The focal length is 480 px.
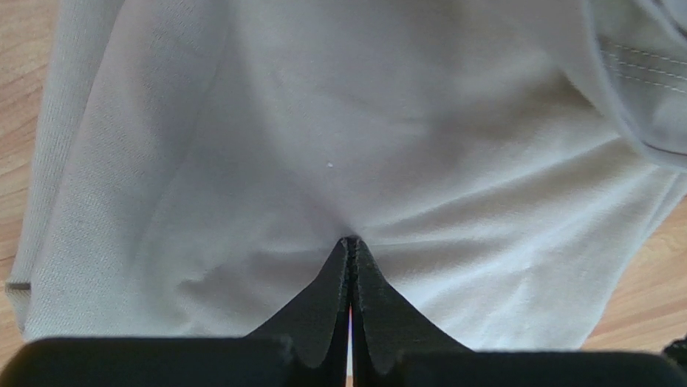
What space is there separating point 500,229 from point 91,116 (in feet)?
0.428

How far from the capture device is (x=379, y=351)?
71mm

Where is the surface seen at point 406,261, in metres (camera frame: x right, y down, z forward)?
(0.022, 0.024, 0.166)

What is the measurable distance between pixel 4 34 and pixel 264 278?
9.6 cm

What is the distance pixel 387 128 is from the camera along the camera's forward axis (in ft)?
0.468

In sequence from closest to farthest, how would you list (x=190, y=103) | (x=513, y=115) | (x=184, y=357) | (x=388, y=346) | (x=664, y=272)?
1. (x=184, y=357)
2. (x=388, y=346)
3. (x=190, y=103)
4. (x=513, y=115)
5. (x=664, y=272)

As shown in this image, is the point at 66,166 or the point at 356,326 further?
the point at 66,166

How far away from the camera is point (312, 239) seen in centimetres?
15.5

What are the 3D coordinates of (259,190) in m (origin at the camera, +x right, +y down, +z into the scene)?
(-0.025, -0.001, 0.143)

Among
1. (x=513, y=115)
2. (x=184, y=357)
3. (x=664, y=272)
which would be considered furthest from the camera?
(x=664, y=272)

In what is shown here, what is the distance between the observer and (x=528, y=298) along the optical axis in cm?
19.2

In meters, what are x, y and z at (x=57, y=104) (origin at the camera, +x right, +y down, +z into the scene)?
(-0.073, -0.023, 0.123)

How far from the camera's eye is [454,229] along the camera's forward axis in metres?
0.163

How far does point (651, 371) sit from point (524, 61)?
12.7cm

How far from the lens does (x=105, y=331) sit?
152mm

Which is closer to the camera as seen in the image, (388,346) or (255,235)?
(388,346)

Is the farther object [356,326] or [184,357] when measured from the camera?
[356,326]

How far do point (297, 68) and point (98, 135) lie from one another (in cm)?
5.4

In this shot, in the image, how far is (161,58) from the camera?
0.388ft

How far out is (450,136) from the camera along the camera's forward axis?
147mm

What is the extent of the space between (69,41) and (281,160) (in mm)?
60

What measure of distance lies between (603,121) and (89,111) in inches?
6.10

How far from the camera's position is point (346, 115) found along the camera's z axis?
0.453ft
